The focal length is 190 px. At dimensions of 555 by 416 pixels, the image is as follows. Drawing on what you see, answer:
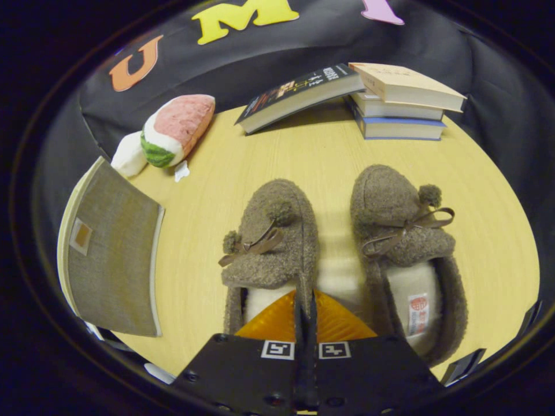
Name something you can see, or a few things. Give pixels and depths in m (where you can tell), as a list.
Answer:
- storage box [109,254]
- wooden table [493,231]
- plush toy [178,130]: 0.328 m

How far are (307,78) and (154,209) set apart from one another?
16.94 inches

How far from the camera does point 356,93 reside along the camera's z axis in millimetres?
247

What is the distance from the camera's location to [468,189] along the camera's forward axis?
16.0cm

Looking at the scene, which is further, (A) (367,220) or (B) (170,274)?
(B) (170,274)

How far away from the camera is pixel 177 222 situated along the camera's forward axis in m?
0.281

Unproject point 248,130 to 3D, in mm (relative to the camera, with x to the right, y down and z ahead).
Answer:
(-68, -186, 362)

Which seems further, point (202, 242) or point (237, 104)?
point (237, 104)

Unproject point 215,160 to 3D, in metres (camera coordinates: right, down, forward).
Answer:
(-0.130, -0.108, 0.354)

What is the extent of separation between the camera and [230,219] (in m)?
0.247

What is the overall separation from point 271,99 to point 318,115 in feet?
0.378

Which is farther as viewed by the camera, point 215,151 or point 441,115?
point 215,151

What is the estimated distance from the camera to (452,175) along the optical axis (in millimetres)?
183

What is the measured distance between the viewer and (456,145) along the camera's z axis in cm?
21.2

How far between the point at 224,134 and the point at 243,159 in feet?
0.525

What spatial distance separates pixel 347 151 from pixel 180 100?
45.0 cm

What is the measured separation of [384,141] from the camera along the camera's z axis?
26.1 centimetres

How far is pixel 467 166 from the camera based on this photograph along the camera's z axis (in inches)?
7.12
